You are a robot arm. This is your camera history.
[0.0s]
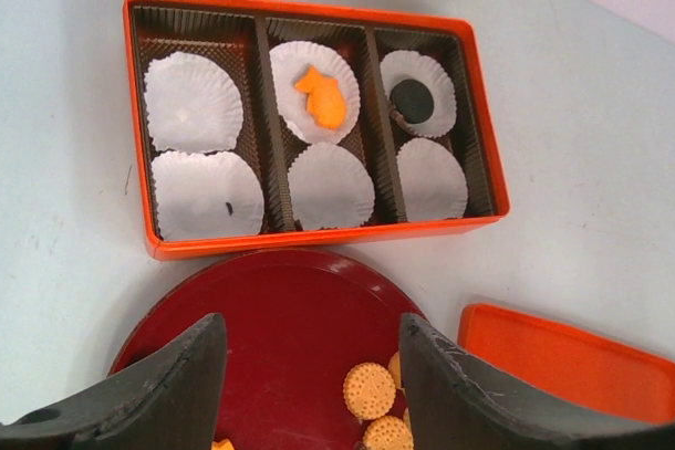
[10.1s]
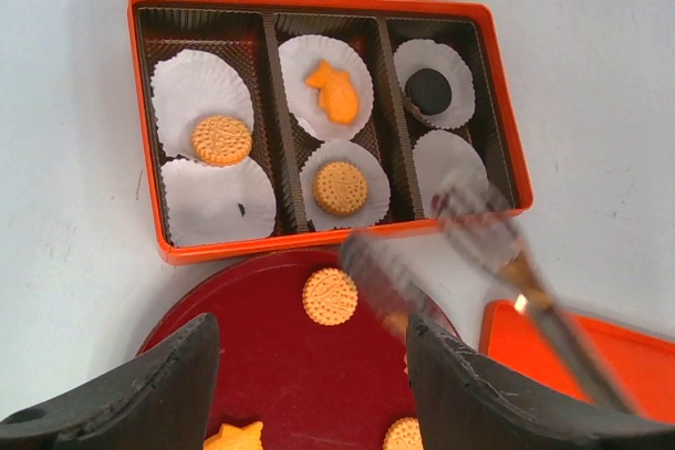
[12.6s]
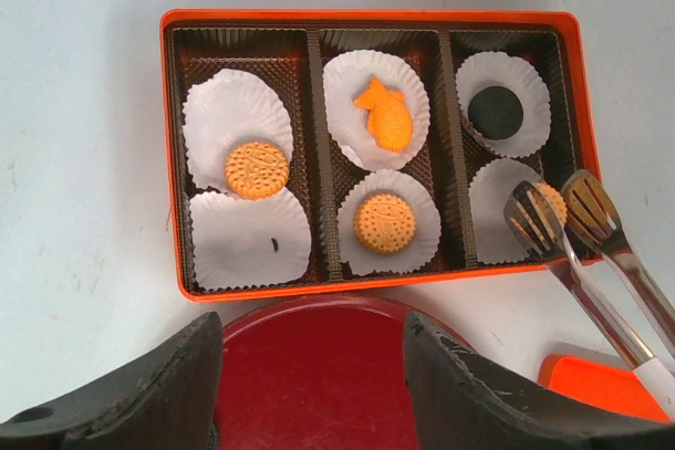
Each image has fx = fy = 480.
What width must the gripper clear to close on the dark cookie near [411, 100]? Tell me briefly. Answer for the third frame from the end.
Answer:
Around 0.045 m, I'd say.
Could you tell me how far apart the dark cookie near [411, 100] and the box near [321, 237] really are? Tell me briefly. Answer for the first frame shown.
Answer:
About 0.196 m.
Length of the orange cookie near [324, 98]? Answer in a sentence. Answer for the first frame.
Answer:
It measures roughly 0.064 m.
